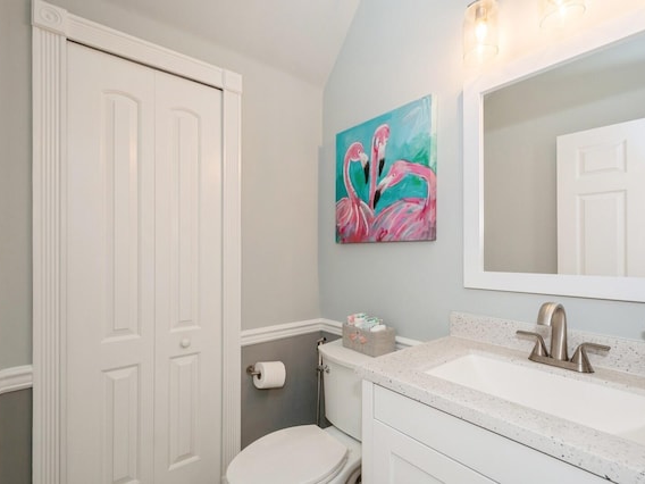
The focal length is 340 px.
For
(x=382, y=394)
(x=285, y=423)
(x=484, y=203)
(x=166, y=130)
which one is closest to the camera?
(x=382, y=394)

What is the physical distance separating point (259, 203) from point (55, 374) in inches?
40.5

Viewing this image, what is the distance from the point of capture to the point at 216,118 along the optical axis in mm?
1554

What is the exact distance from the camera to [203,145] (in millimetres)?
1513

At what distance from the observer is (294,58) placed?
5.79 ft

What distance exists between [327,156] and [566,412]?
1.52 metres

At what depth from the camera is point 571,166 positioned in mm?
1032

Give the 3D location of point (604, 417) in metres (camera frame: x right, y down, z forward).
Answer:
(0.68, 0.42, 0.80)

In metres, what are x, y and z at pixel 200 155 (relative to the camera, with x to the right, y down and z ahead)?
(-0.54, -0.38, 1.51)

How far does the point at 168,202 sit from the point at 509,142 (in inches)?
52.5

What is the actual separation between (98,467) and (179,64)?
1.60 meters

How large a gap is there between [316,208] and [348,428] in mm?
1123

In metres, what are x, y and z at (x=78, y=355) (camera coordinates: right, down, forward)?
(-0.87, 0.41, 1.23)

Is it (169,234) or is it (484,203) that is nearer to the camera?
(484,203)

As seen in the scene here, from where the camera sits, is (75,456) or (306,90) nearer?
(75,456)

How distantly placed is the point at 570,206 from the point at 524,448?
75 centimetres

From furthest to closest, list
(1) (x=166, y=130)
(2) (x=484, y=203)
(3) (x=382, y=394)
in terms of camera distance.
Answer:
(1) (x=166, y=130)
(2) (x=484, y=203)
(3) (x=382, y=394)

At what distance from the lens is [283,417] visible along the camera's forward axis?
1.77m

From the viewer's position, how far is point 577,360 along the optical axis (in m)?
0.91

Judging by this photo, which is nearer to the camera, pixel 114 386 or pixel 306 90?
pixel 114 386

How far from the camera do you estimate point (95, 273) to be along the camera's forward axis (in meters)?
1.27

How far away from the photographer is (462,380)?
1030 millimetres

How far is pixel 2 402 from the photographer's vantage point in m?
1.09
